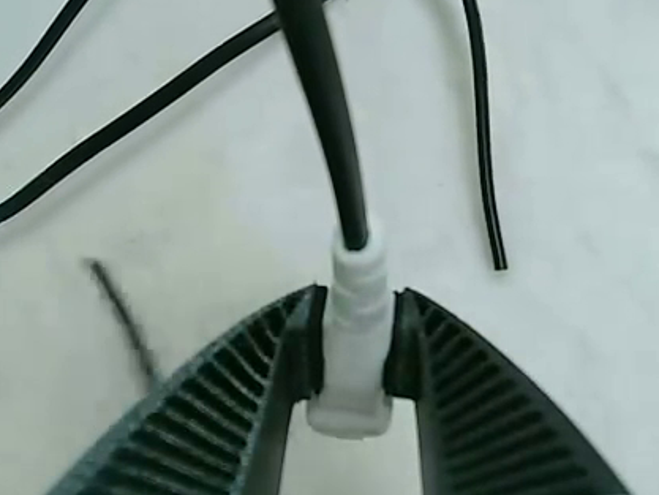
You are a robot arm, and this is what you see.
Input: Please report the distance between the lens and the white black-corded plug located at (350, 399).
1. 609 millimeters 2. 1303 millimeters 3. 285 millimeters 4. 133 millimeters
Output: 4
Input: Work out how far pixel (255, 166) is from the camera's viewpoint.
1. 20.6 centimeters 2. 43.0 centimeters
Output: 1
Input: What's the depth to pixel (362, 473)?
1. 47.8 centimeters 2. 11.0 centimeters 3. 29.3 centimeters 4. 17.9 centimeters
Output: 4
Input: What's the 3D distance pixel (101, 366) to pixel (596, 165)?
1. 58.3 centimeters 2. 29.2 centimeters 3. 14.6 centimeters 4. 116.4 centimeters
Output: 3
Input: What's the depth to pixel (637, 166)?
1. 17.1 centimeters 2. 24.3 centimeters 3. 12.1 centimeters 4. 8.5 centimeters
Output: 1
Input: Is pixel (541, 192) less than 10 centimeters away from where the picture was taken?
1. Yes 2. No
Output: 2
